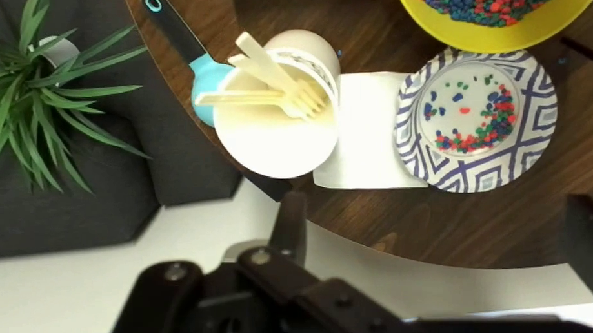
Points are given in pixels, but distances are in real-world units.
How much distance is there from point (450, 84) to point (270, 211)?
2.798 feet

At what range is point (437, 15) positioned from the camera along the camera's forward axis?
0.393 m

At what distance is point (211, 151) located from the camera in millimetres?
1230

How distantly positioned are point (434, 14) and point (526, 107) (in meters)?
0.140

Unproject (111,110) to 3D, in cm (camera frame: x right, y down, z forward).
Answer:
(-44.2, -13.6, 119.2)

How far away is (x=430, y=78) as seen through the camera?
0.434 m

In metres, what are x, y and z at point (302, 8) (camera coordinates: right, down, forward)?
(0.006, -0.147, 0.436)

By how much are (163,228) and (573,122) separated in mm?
1051

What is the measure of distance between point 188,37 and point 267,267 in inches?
15.02

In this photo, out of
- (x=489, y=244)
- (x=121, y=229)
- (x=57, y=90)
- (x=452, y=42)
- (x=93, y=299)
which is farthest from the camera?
(x=121, y=229)

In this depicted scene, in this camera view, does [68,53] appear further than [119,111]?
No

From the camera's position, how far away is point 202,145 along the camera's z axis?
1.222 meters

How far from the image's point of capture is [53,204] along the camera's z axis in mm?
1105

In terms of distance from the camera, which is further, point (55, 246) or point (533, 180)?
point (55, 246)

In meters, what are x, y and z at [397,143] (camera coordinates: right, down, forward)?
(0.097, -0.022, 0.446)

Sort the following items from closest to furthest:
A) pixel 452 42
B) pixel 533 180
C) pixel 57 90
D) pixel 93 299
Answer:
1. pixel 452 42
2. pixel 533 180
3. pixel 57 90
4. pixel 93 299

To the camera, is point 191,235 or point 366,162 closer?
point 366,162

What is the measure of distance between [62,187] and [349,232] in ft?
2.533

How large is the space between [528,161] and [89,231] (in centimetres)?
101.1

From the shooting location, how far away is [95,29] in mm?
1092

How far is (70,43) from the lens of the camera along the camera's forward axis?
1092mm

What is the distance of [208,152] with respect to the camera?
123.2 cm

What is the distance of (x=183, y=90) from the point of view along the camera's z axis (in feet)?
1.584
